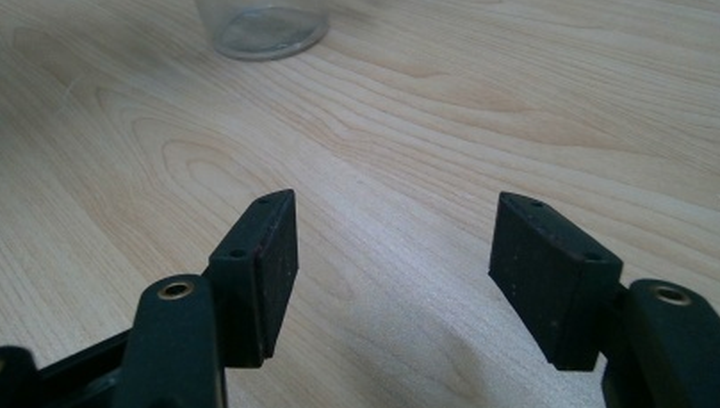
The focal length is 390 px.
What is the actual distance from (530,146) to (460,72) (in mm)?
65

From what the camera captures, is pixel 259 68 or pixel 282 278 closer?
pixel 282 278

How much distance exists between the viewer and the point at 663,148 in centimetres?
16.7

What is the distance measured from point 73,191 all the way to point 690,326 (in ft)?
0.700

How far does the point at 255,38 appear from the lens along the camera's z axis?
0.224 m

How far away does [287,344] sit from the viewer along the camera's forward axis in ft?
0.403

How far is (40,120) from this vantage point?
209 millimetres

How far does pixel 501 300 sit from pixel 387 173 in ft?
0.228

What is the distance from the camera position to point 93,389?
61 mm

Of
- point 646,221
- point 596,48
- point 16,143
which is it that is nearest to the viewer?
point 646,221

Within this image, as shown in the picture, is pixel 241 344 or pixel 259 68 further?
pixel 259 68

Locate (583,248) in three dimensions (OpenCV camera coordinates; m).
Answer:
(0.042, 0.008, 0.073)

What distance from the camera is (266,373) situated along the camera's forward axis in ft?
0.387

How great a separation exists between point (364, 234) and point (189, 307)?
0.298 feet

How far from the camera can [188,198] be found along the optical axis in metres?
0.165

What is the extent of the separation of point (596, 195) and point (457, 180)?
0.055m

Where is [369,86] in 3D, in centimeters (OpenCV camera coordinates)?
(0.5, -6.3, 20.9)

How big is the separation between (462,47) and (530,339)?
6.82 inches

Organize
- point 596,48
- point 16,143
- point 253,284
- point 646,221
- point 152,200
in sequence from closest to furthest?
point 253,284 → point 646,221 → point 152,200 → point 16,143 → point 596,48

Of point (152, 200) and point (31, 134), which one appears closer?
point (152, 200)

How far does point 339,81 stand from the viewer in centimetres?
21.4

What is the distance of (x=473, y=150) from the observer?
6.82 inches

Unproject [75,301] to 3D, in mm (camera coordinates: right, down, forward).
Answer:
(-101, 35, 137)
